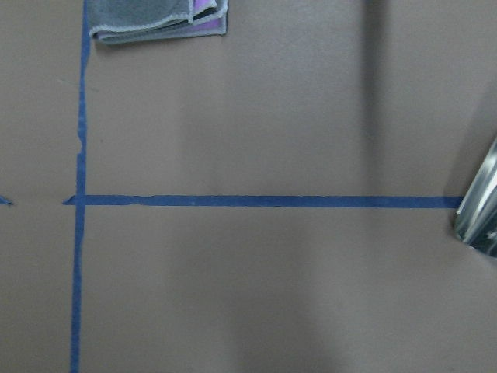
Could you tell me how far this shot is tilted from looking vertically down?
Approximately 9 deg
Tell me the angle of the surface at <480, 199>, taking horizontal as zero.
Approximately 13 deg
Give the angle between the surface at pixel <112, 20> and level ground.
Approximately 10 deg
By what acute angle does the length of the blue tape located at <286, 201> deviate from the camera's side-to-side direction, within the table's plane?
Approximately 0 deg
